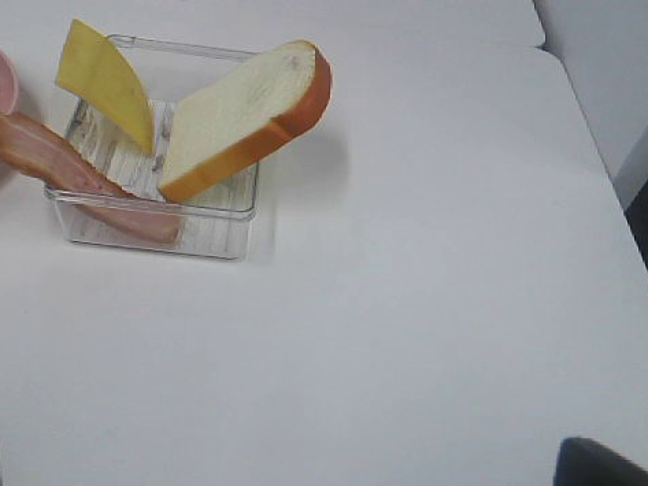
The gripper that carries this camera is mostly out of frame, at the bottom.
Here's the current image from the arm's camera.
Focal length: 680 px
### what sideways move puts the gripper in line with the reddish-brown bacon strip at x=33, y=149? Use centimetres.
left 14.3 cm

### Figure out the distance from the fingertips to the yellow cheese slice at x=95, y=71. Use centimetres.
44.0 cm

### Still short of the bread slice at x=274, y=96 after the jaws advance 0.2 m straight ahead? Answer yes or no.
yes

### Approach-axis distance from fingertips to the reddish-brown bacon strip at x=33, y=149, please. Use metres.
0.322 m

